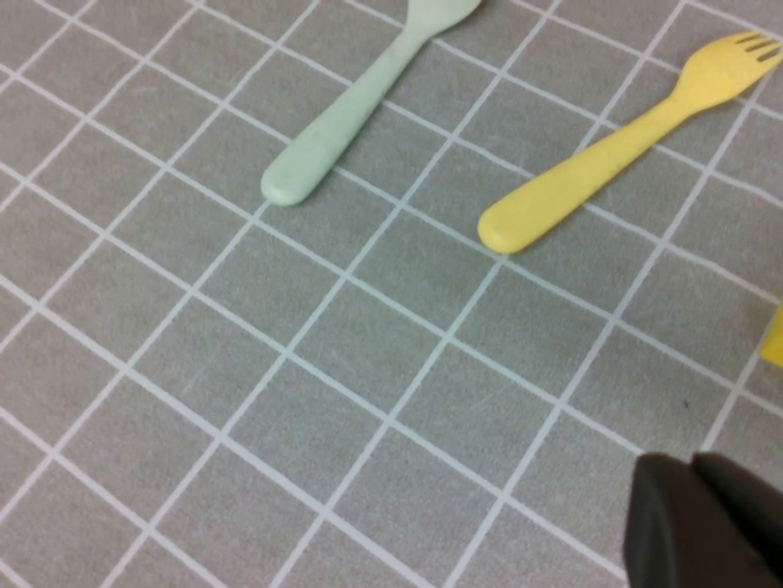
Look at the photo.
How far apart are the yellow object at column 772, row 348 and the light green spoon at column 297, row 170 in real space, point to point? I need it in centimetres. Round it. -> Going straight from the yellow object at column 772, row 348 to the light green spoon at column 297, row 170 covers 19 centimeters.
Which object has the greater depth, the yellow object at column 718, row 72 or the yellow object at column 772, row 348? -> Out of the yellow object at column 718, row 72 and the yellow object at column 772, row 348, the one further from the camera is the yellow object at column 718, row 72.
